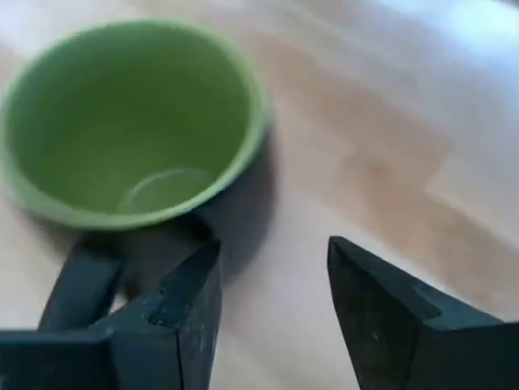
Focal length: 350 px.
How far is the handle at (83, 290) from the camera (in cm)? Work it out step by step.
True size ≈ 1.8 cm
Opposite edges: (58, 279), (111, 302)
Apparent size = √((111 − 58)² + (302 − 279)²) = 58 px
Depth = focal length × true size / apparent size = 350 × 1.8 / 58 = 10.9 cm
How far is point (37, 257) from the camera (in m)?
0.200
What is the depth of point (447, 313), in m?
0.062
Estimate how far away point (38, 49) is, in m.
0.280
